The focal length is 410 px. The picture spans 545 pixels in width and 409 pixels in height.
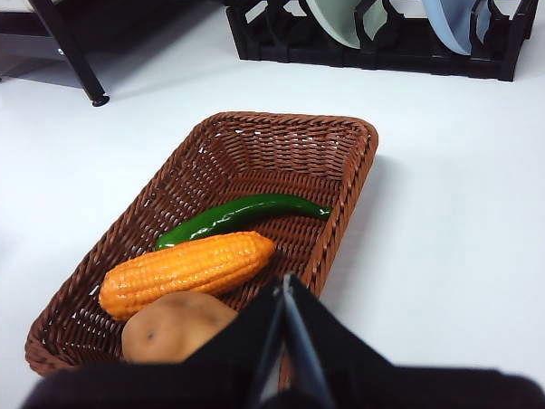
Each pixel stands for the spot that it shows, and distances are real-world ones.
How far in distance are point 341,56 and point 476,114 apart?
21.1cm

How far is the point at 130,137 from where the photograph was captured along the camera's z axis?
0.588m

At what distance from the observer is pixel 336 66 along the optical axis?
59.3cm

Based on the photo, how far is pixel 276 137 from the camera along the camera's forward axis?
42.1 centimetres

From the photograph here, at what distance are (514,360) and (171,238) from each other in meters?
0.271

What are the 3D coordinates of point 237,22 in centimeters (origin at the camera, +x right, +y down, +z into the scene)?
(-5.4, -28.3, 63.8)

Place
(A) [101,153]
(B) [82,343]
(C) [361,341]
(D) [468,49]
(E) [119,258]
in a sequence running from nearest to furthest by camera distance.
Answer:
(C) [361,341]
(B) [82,343]
(E) [119,258]
(D) [468,49]
(A) [101,153]

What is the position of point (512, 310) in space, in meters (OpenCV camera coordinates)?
(0.174, 0.077, 0.292)

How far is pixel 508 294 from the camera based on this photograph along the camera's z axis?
302 millimetres

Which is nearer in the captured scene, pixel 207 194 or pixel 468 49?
pixel 207 194

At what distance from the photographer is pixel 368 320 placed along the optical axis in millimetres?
312

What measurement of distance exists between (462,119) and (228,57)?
0.409m

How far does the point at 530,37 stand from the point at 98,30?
0.631 m

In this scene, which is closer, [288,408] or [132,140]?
[288,408]

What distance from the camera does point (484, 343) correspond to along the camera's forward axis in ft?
0.923

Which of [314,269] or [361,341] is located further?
[314,269]

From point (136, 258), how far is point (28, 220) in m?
0.254

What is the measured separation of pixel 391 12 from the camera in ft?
1.960

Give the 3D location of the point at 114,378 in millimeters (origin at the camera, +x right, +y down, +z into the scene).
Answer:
(-21, 23, 56)

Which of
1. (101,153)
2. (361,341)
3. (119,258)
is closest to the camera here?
(361,341)

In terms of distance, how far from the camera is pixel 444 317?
11.85 inches

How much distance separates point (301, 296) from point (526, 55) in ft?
1.795

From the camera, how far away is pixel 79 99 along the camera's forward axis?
714 millimetres
